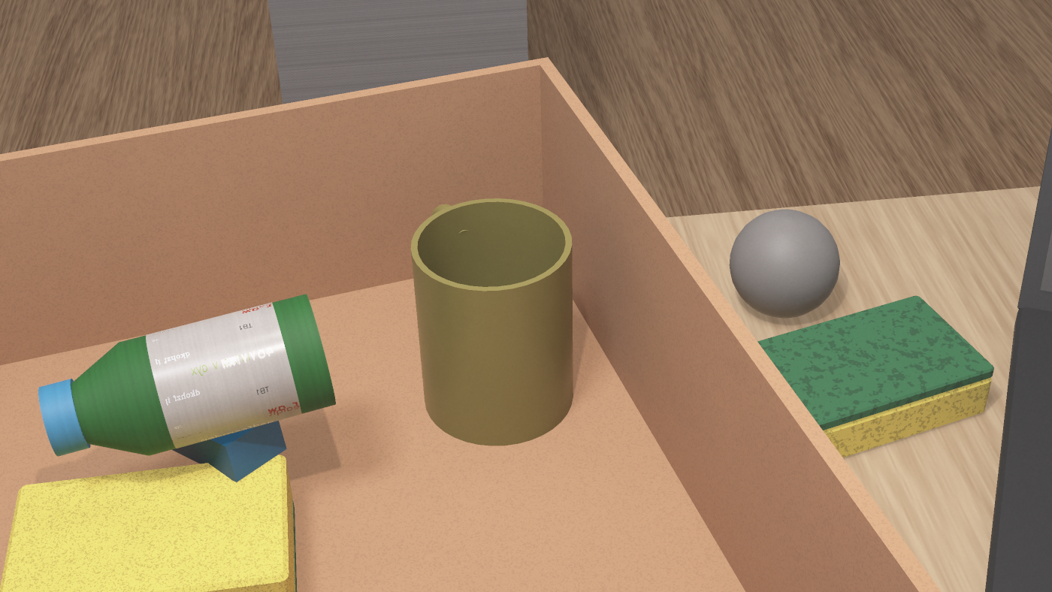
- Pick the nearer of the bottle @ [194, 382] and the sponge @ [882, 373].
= bottle
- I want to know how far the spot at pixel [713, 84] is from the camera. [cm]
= 228.0
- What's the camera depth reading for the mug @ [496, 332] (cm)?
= 63.4
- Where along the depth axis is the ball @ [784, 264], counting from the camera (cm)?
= 71.6
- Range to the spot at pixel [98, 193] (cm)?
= 69.5
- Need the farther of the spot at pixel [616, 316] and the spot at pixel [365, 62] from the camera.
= spot at pixel [365, 62]
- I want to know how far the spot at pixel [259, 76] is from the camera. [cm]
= 234.1
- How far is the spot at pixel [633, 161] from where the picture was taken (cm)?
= 210.1
